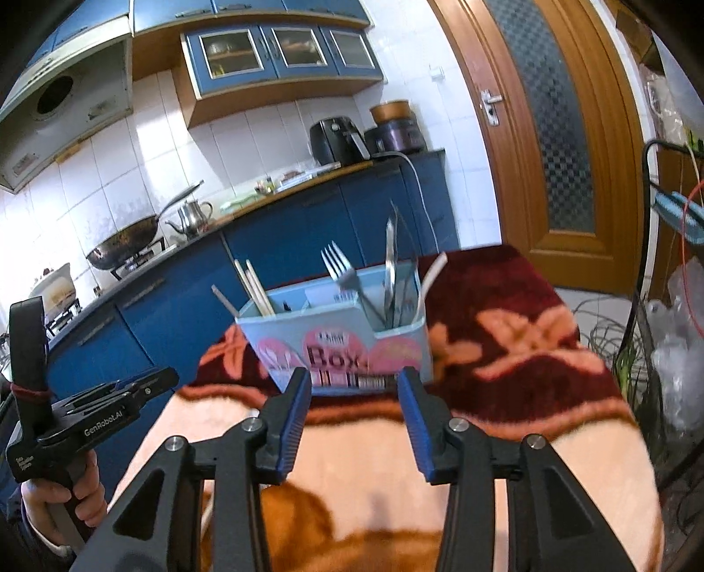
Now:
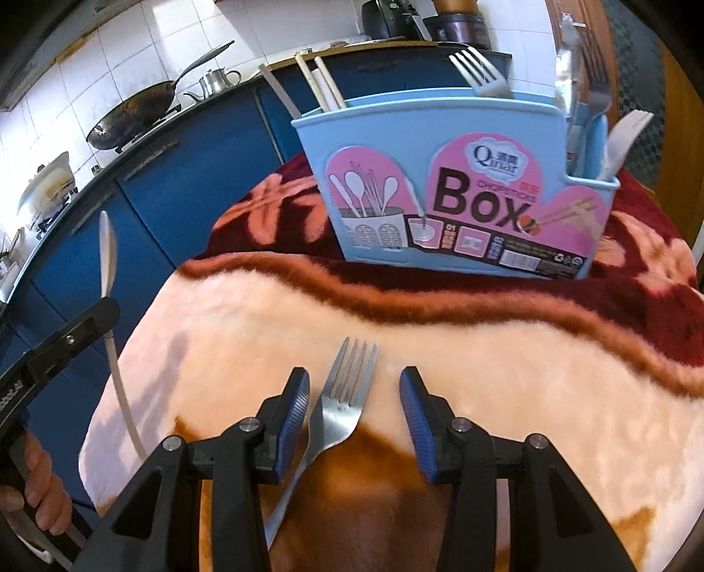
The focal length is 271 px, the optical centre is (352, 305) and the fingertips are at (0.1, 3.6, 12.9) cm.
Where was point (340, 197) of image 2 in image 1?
[267, 361]
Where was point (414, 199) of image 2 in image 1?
[300, 361]
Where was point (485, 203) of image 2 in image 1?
[335, 359]
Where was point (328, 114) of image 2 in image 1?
[251, 321]
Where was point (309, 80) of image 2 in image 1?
[243, 279]
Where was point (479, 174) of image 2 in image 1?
[326, 346]
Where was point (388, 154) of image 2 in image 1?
[283, 341]
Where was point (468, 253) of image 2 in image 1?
[339, 384]
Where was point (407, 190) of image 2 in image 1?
[295, 357]
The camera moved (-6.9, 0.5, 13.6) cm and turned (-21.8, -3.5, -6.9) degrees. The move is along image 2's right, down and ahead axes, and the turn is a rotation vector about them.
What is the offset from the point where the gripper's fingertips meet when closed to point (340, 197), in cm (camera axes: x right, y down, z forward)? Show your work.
Match in image 1: (267, 361)
Lens distortion: too large to triangulate
Estimated depth ≈ 15.6 cm
Right of the camera ≈ -0.7 cm
Down from the camera ≈ -6.6 cm
Offset = (right, down, depth) − fingertips = (-0.7, -6.6, 15.6) − (0.1, 3.6, 12.9) = (-0.8, -10.2, 2.7) cm
Between the fingers? no
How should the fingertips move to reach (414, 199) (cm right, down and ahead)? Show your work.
Match in image 1: (300, 361)
Lens distortion: too large to triangulate
Estimated depth ≈ 13.5 cm
Right of the camera ≈ 3.3 cm
Down from the camera ≈ -5.7 cm
Offset = (right, down, depth) − fingertips = (3.3, -5.7, 13.5) − (0.1, 3.6, 12.9) = (3.2, -9.3, 0.6) cm
Between the fingers? no
